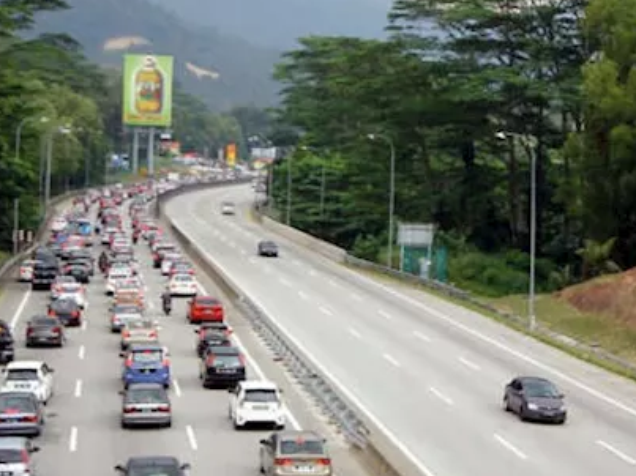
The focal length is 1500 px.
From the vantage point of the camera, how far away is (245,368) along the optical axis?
54.6 meters

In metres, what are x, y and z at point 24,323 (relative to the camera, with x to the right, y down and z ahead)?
(-13.58, 4.03, 70.28)

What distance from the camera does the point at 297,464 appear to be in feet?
124

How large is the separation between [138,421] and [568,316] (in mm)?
34544

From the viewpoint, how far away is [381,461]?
3902 cm

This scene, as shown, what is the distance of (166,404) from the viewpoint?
46009 millimetres

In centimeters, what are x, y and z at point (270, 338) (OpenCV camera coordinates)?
(-195, 418, 6230)

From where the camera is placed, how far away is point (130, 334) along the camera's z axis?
2384 inches

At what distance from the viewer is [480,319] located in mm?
74609

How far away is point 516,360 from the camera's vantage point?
61.0 meters

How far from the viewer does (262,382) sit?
48.9 m

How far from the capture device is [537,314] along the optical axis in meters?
78.1

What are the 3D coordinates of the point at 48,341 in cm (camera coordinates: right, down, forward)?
(-1090, 422, 6126)
